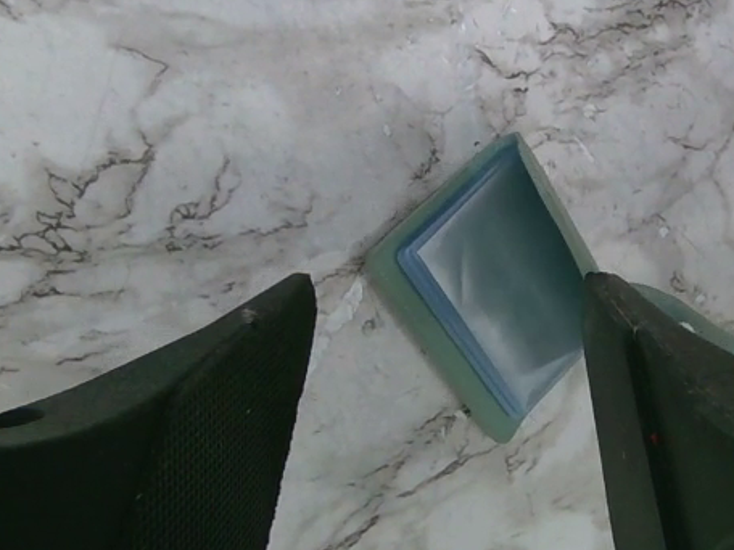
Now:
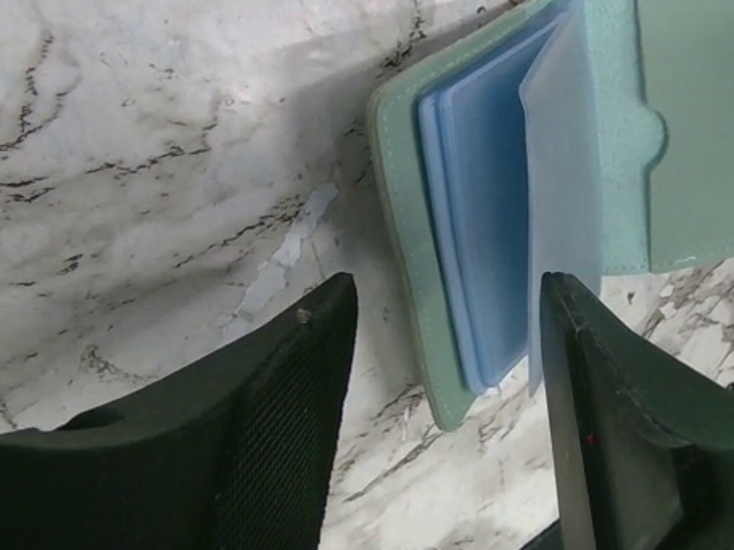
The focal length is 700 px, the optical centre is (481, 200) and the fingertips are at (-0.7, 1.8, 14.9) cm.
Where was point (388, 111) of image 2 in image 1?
[417, 205]
